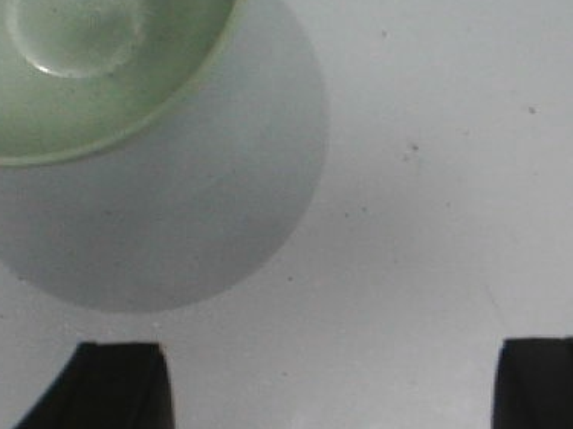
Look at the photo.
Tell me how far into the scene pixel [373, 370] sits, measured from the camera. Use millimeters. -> 262
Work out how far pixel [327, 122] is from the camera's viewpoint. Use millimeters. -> 272
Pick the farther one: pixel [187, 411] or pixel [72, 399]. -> pixel [187, 411]
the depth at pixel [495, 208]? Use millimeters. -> 265
